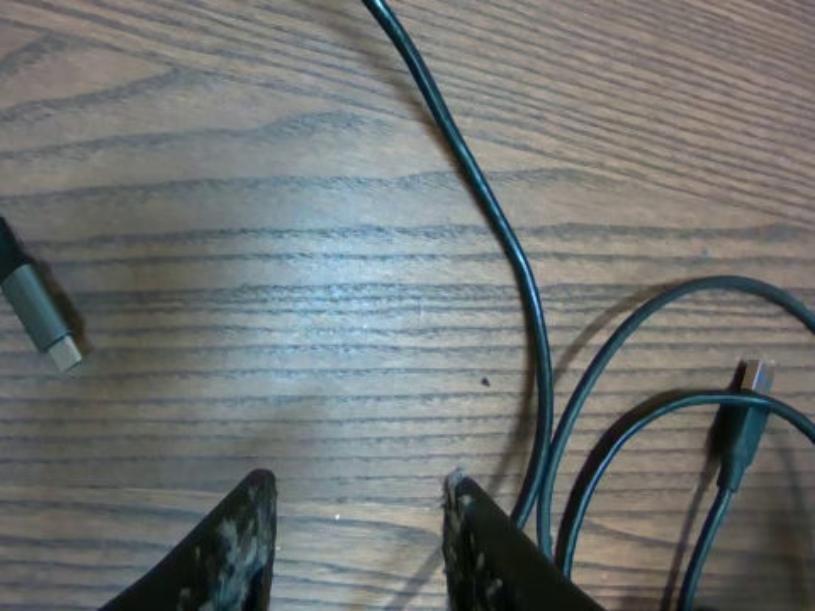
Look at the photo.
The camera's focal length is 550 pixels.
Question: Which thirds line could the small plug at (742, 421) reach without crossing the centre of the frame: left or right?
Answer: right

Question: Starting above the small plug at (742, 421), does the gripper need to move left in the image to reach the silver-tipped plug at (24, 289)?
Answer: yes

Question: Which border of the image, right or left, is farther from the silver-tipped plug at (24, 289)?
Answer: right

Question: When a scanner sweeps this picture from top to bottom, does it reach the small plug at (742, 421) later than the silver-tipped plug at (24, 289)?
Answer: yes

